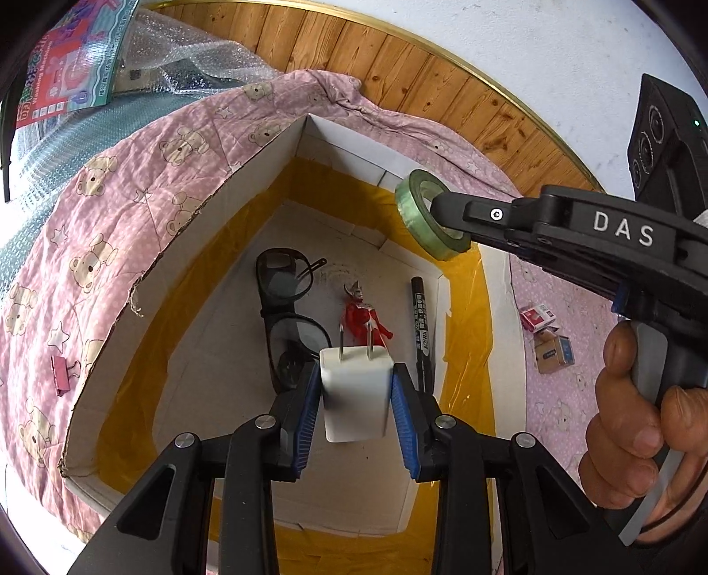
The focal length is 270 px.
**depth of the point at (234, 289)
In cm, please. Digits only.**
22.4

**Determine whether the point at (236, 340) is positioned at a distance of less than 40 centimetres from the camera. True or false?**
True

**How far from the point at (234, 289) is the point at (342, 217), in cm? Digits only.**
14.3

